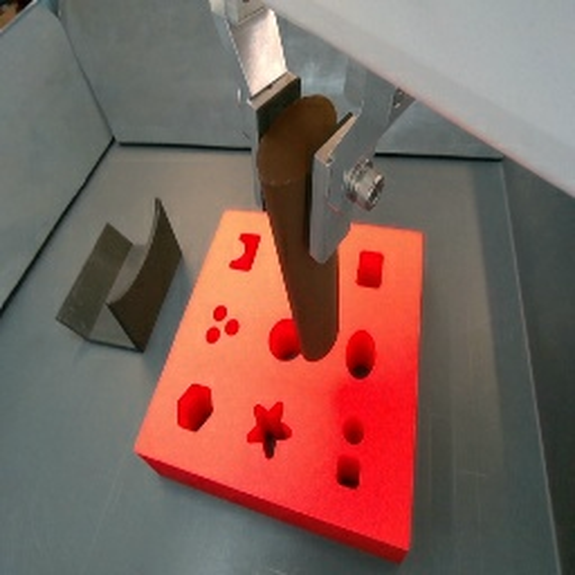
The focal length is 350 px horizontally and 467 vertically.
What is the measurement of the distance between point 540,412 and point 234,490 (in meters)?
0.274

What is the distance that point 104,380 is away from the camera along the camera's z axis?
402mm

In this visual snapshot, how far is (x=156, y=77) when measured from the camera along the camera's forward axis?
0.594 m

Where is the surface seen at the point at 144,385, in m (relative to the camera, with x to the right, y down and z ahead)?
(-0.153, 0.082, 0.391)

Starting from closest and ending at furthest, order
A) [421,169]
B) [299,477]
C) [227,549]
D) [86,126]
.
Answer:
[299,477] < [227,549] < [421,169] < [86,126]

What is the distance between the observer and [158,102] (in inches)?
23.49

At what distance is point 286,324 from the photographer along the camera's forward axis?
347mm

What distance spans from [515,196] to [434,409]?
0.231 metres

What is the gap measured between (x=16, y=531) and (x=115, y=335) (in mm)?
168

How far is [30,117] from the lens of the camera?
55.6cm

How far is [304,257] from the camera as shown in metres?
0.160

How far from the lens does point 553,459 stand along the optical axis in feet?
0.940

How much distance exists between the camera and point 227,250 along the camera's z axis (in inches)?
15.65

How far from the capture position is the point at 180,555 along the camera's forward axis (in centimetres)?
30.5

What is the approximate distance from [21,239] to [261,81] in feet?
1.745

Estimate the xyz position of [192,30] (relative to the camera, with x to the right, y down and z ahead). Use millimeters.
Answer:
(-146, -315, 568)

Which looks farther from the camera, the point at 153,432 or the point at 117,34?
the point at 117,34

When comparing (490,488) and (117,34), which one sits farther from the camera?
(117,34)

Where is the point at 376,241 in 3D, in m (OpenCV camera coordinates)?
(0.100, -0.036, 0.369)

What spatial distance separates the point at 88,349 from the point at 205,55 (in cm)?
38.4

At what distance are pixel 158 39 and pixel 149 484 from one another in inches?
20.75

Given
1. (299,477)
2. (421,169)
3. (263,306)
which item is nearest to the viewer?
(299,477)

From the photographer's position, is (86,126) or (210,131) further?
(86,126)
